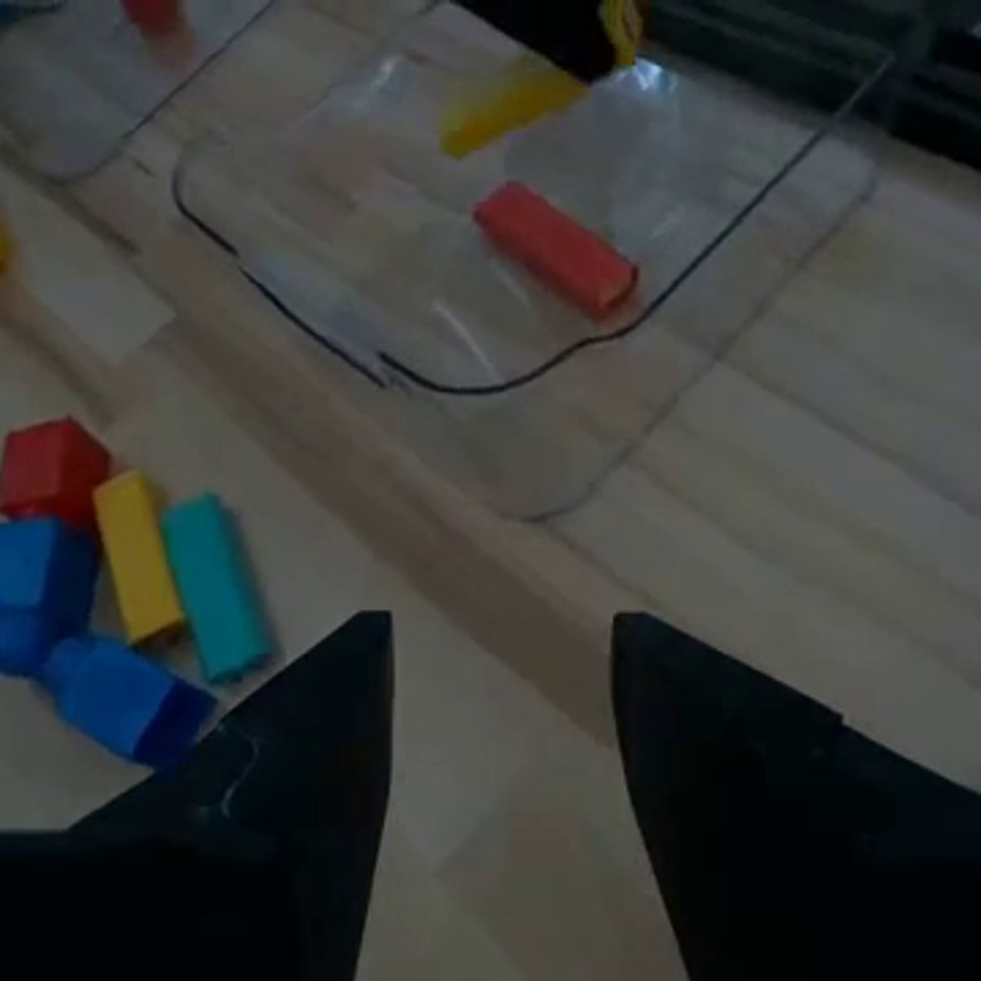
> What does the long red block located at (535, 232) measure across, in cm? A rough figure will do.
3 centimetres
> the blue block located at (208, 559), width
(Unit: cm) A rough figure will do.
3 centimetres
